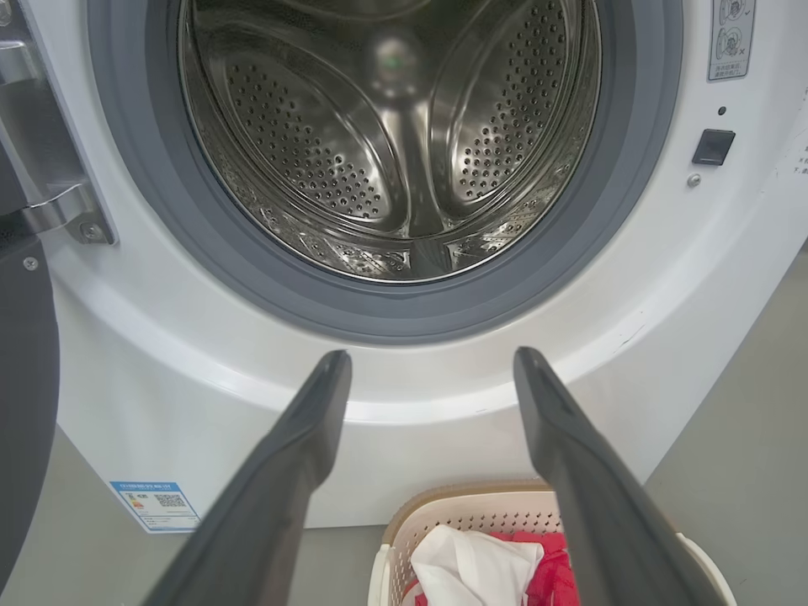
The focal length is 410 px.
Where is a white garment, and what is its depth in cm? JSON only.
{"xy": [474, 569], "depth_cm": 35.5}
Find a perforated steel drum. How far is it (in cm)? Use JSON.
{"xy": [451, 169], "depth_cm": 61.1}
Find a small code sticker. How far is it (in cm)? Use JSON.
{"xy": [156, 499], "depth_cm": 45.2}
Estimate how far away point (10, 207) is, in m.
0.214
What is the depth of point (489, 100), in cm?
55.0
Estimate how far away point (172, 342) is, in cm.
33.2
